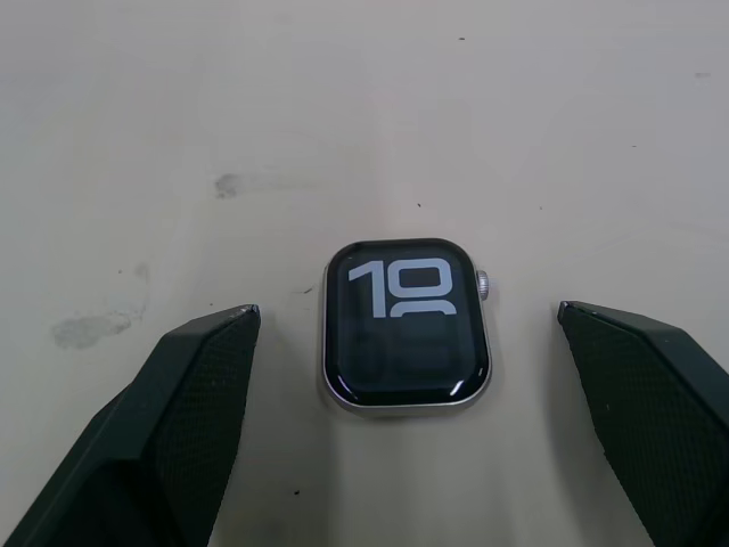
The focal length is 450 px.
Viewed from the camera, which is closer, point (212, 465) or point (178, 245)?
point (212, 465)

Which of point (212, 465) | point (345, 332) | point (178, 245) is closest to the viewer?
point (212, 465)

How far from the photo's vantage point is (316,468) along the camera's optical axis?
0.092 meters

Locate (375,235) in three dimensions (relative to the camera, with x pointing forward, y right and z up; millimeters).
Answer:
(122, 3, 9)

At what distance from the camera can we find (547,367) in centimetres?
10.1

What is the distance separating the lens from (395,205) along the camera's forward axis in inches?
5.00

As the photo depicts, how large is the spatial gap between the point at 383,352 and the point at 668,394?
5.1 cm

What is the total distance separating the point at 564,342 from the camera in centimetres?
10.4

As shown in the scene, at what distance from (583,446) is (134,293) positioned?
11.1 centimetres

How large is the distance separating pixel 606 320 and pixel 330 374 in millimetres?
55

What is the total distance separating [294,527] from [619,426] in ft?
0.207

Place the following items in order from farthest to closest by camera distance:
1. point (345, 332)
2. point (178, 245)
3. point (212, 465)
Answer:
1. point (178, 245)
2. point (345, 332)
3. point (212, 465)

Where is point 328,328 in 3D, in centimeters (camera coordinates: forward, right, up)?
(10.1, -0.8, -1.3)

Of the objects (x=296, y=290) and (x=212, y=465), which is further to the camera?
(x=296, y=290)

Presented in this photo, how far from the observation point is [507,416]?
9.6 cm

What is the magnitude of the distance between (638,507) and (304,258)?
0.086m

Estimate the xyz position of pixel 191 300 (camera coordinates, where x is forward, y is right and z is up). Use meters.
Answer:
(0.114, -0.043, -0.008)

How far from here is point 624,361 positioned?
0.077 metres

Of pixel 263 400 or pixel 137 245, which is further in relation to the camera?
pixel 137 245

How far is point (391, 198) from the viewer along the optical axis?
129mm

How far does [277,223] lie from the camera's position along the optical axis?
0.411ft

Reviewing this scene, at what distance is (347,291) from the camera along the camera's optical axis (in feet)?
0.341

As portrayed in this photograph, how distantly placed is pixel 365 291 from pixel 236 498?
0.164 feet
